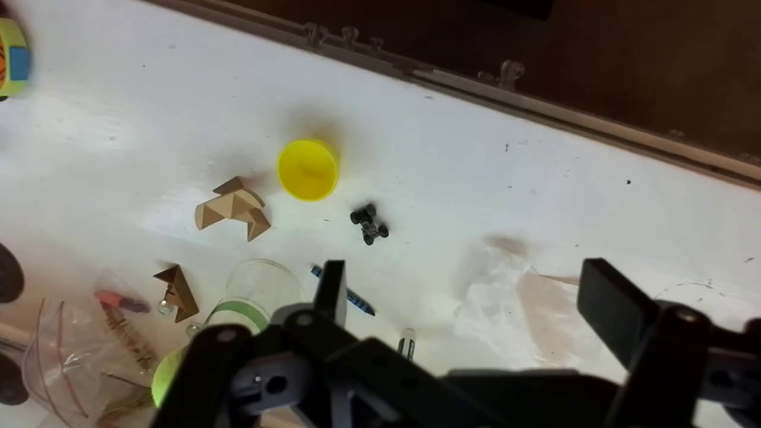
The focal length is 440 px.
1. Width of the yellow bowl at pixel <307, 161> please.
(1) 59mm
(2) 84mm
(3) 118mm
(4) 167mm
1
